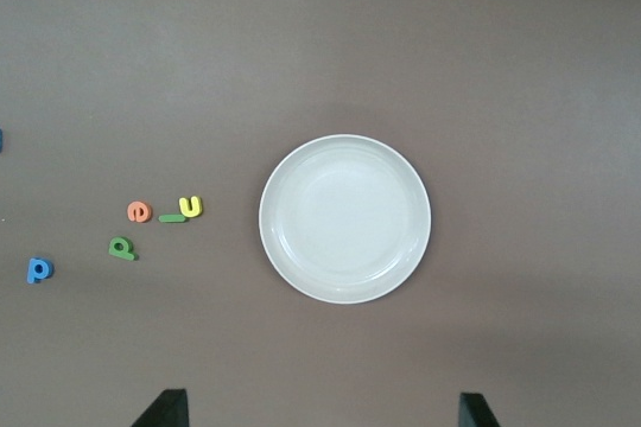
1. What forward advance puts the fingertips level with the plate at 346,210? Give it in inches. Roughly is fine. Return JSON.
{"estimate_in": 16}
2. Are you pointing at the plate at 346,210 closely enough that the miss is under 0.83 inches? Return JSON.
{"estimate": false}
